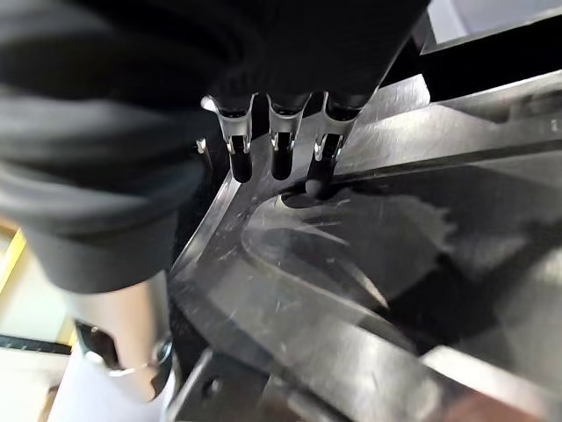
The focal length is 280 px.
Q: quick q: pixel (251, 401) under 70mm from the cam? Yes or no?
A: No.
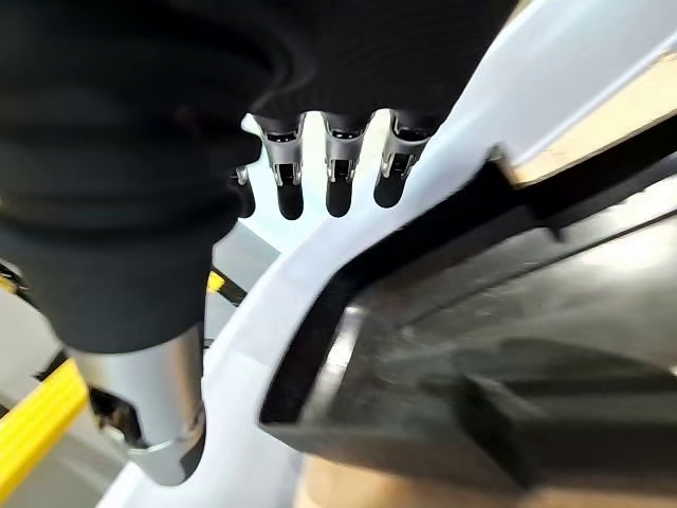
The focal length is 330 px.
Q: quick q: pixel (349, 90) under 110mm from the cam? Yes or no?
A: Yes.
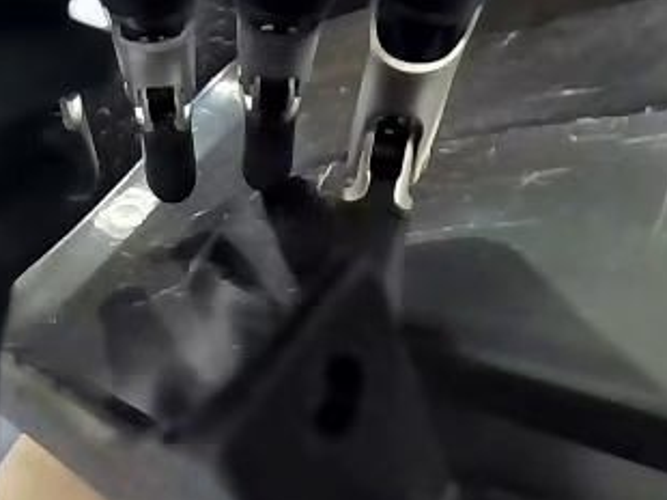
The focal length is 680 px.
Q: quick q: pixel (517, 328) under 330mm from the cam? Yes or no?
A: Yes.
